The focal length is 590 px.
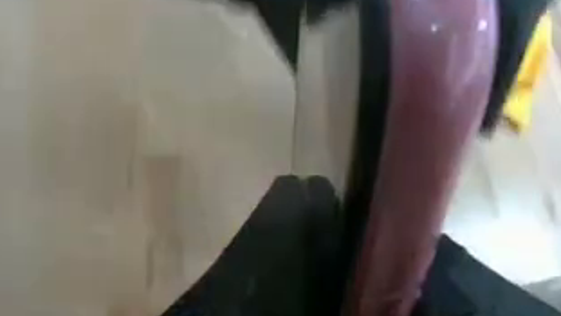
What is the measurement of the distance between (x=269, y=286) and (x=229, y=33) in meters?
0.205

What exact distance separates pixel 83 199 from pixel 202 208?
0.044 m

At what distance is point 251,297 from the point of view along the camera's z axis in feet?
0.215

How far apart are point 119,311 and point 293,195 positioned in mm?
122

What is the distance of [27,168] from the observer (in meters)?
0.198

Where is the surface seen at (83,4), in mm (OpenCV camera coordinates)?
(-78, -61, 229)

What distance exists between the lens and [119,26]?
0.233 meters

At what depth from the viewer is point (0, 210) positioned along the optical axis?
0.622 feet

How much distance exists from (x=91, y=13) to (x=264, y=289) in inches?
7.56

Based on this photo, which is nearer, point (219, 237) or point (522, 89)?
point (219, 237)

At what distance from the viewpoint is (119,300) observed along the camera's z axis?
7.80 inches

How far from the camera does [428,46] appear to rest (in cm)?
5.4

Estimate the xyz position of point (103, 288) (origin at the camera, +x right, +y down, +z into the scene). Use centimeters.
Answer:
(-5.8, 4.2, 19.7)

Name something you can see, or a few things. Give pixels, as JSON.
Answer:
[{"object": "pink case", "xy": [404, 56]}]

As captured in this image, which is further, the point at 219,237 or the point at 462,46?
the point at 219,237

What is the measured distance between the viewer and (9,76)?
20.5 cm

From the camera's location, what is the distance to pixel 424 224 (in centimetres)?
6.3

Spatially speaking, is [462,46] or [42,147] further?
[42,147]
